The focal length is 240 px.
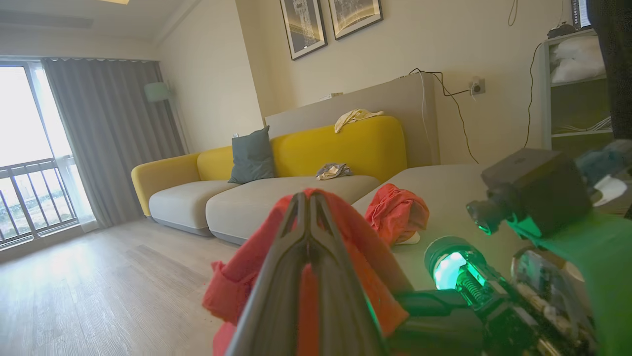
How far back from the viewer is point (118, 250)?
6.386 feet

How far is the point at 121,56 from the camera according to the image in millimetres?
2854

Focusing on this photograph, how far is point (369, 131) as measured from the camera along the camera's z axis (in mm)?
1402

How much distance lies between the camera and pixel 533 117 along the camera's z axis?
135.3 centimetres

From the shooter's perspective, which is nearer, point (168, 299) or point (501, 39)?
point (168, 299)

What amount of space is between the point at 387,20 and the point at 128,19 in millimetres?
2786

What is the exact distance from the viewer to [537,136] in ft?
4.467

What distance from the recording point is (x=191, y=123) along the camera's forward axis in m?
3.142

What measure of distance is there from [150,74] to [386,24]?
3058 millimetres

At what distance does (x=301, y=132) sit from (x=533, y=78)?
1436mm

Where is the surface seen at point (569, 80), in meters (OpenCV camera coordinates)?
(1.191, -0.427, 1.058)

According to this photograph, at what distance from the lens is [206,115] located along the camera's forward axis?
9.523 ft

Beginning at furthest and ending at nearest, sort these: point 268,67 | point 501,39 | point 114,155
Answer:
1. point 114,155
2. point 268,67
3. point 501,39

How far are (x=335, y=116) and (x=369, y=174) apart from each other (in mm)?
581

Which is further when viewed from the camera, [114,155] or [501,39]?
[114,155]

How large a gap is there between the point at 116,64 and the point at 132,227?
6.581 ft

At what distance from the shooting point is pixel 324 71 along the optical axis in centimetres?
211.1

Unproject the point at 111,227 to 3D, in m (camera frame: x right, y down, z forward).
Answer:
(-2.377, 0.658, 2.768)

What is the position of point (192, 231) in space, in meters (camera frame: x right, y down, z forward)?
(-0.924, 0.454, 1.828)

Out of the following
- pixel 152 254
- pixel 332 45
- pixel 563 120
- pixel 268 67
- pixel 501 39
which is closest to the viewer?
pixel 563 120

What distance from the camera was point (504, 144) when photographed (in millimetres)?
1463

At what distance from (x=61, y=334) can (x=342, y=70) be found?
2.332m

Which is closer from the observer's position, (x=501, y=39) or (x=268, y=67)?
(x=501, y=39)
